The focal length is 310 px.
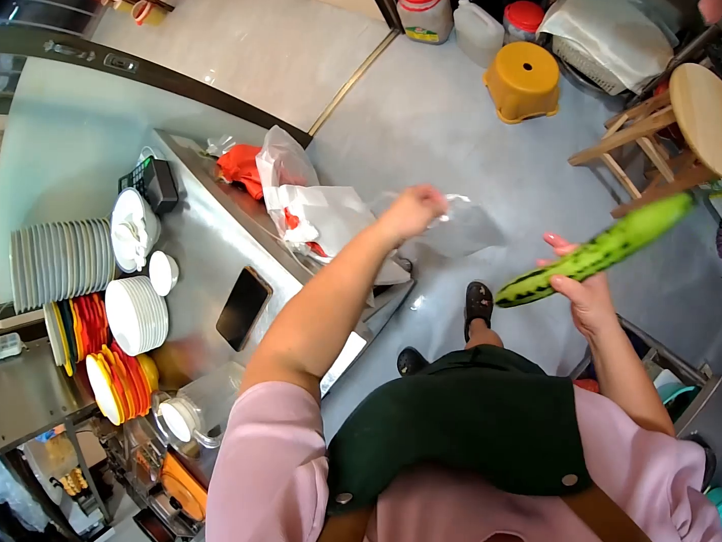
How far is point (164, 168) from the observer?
61.9 cm

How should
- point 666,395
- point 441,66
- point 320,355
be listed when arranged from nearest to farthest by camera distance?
point 320,355
point 666,395
point 441,66

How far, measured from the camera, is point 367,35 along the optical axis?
1163 mm

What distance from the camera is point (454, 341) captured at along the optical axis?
1.224m

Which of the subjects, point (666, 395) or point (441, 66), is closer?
point (666, 395)

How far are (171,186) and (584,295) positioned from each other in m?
0.798

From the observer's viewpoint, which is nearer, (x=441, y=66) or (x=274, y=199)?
(x=274, y=199)

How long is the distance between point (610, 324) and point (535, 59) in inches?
38.88

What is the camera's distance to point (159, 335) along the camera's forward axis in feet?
2.076

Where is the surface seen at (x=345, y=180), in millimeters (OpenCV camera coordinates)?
(-72, -391, 1321)

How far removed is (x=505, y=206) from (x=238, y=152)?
972 millimetres

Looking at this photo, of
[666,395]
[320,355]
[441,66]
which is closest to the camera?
[320,355]

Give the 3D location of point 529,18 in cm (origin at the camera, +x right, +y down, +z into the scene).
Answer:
(55.9, -92.1, 71.6)

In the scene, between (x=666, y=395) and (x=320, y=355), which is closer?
(x=320, y=355)

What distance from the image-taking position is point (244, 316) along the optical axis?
0.566 m

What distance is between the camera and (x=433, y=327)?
4.129ft

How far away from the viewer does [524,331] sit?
1114 mm

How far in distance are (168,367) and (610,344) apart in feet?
3.195

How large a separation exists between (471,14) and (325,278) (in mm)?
1093

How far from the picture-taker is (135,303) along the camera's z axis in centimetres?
57.7

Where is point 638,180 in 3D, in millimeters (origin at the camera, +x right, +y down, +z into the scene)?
(1127, -390, 864)

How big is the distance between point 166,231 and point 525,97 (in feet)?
3.962

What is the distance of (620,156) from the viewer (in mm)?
903
